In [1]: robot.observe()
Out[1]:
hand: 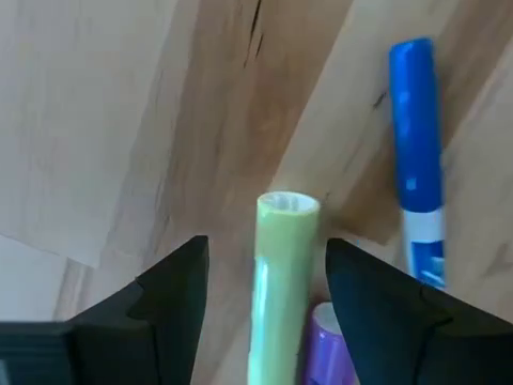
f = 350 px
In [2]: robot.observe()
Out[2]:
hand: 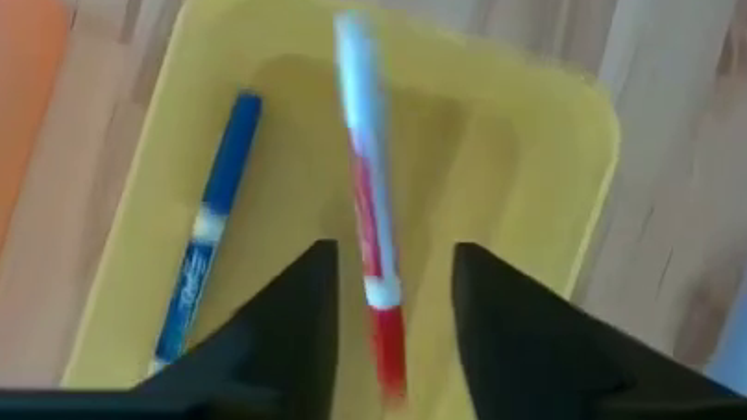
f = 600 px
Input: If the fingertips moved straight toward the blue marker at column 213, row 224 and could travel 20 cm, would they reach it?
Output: Yes.
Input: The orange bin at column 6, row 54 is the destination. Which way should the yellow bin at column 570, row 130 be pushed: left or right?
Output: Left.
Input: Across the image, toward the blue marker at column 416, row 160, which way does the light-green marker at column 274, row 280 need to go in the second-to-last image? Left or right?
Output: Right.
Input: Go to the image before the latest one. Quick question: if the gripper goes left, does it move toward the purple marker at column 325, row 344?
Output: No.
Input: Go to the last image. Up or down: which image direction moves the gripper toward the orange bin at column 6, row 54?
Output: Up.
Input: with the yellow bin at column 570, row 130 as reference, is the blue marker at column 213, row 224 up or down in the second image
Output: Down.
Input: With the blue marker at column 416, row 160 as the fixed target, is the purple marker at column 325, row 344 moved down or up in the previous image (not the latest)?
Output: Up.
